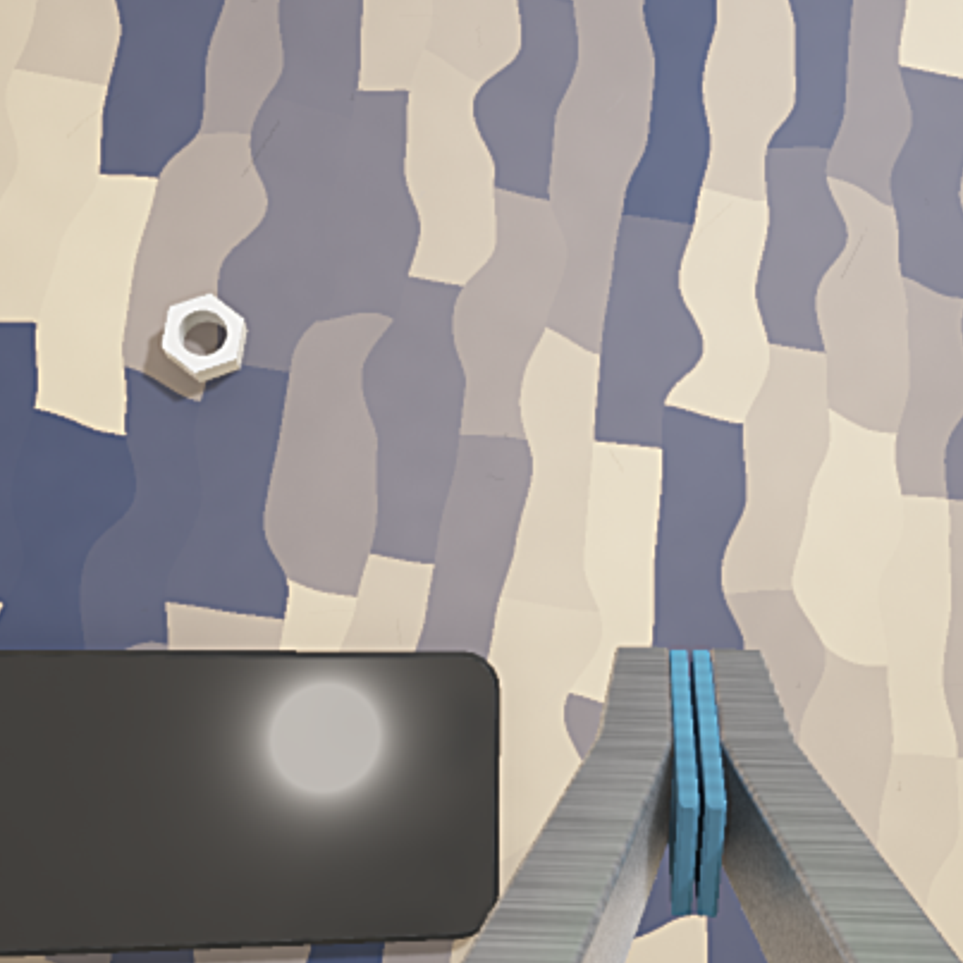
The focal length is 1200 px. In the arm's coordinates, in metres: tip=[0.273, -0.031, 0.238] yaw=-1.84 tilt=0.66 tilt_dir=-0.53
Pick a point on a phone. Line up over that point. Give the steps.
Phone: pixel (182, 801)
Spot straight below the gripper: (515, 708)
Error right in the image ≈ -0.084 m
Error up in the image ≈ -0.026 m
Image right, in the arm's axes = (cos(yaw), sin(yaw)) = (cos(-1.84), sin(-1.84)) = (-0.266, -0.964)
Image up, in the arm's axes = (-sin(yaw), cos(yaw)) = (0.964, -0.266)
Move = error right · image right + error up · image up = -0.084 · (-0.266, -0.964) + (-0.026) · (0.964, -0.266) = (-0.003, 0.088) m
Target = tip + move = (0.273, -0.031) + (-0.003, 0.088) = (0.270, 0.057) m
Length of the move = √((-0.003)² + 0.088²) = 0.088 m
Lined up before moving (within 0.02 m)? 0.088 ≥ 0.02, so no
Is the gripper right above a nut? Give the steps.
Nut: pixel (194, 316)
Spot straight below the gripper: (515, 708)
Error right in the image ≈ -0.093 m
Error up in the image ≈ 0.101 m
Image right, in the arm's axes = (cos(yaw), sin(yaw)) = (cos(-1.84), sin(-1.84)) = (-0.266, -0.964)
Image up, in the arm's axes = (-sin(yaw), cos(yaw)) = (0.964, -0.266)
Move = error right · image right + error up · image up = -0.093 · (-0.266, -0.964) + 0.101 · (0.964, -0.266) = (0.122, 0.063) m
Target = tip + move = (0.273, -0.031) + (0.122, 0.063) = (0.395, 0.032) m
Length of the move = √(0.122² + 0.063²) = 0.137 m
Lined up (within 0.02 m)? 0.137 ≥ 0.02, so no
